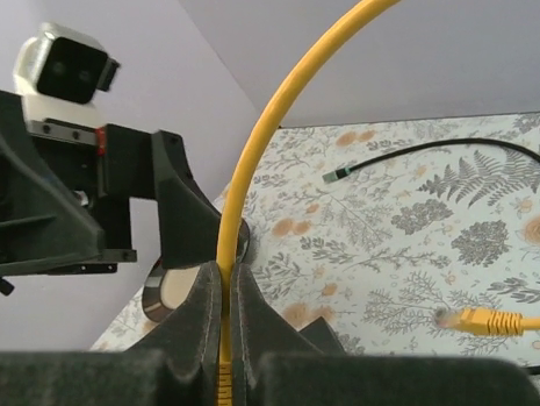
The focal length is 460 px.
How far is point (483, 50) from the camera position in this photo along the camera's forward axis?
59.8cm

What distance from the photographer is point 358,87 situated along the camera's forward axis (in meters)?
0.783

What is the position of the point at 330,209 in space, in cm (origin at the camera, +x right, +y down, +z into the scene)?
(8.8, 1.1, 68.9)

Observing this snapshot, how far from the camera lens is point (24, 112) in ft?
0.795

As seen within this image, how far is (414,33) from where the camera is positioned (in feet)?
2.097

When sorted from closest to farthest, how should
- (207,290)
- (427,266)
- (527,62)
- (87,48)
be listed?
1. (207,290)
2. (87,48)
3. (427,266)
4. (527,62)

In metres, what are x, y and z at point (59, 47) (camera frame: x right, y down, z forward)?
(-0.131, -0.097, 0.275)

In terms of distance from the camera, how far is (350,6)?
66.9 centimetres

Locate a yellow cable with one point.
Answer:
[230,247]

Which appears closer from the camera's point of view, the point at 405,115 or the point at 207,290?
the point at 207,290

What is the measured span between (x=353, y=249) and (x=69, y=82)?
41.5 cm

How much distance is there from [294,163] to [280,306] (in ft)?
1.071

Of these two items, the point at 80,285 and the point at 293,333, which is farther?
the point at 80,285

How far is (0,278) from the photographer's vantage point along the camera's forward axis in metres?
0.325

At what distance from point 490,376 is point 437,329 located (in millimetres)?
459

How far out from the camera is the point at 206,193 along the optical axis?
38.06 inches

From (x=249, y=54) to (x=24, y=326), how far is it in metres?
0.652

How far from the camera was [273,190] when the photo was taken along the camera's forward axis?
820 millimetres
